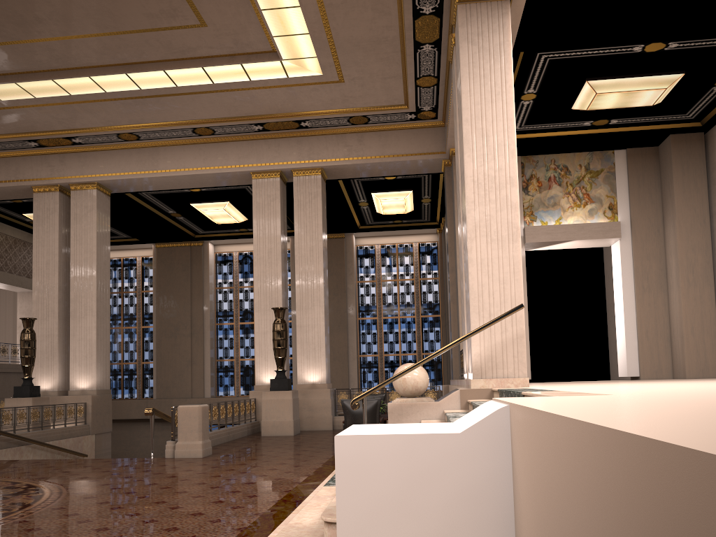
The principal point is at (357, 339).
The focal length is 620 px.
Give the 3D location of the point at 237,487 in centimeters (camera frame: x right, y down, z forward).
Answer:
(-131, 160, 667)

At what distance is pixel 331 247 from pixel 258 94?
8913mm

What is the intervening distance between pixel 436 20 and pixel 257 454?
7.88 m

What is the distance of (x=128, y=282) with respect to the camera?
23207 millimetres

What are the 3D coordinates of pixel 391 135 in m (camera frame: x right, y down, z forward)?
(0.80, -4.88, 14.79)

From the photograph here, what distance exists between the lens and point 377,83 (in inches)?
507

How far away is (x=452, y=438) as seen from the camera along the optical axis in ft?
10.6

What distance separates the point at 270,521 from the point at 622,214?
12.4m

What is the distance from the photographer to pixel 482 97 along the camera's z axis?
8254 mm

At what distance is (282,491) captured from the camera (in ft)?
20.6

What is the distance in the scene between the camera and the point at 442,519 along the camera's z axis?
10.5 feet

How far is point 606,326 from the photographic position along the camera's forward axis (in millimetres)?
21267

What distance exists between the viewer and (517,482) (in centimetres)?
301

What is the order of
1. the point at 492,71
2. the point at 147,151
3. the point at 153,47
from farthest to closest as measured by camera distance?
the point at 147,151
the point at 153,47
the point at 492,71

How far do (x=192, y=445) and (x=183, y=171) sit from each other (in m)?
8.38

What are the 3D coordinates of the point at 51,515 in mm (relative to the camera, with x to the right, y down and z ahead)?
(-2692, 1550, 5409)

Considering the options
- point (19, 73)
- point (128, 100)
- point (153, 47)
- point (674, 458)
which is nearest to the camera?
point (674, 458)

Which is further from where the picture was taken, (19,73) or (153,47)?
(19,73)

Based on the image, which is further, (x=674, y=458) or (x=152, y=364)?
(x=152, y=364)

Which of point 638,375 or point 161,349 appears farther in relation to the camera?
point 161,349

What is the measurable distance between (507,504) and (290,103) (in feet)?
40.5

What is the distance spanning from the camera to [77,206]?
15718 mm

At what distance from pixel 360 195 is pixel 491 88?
981 cm
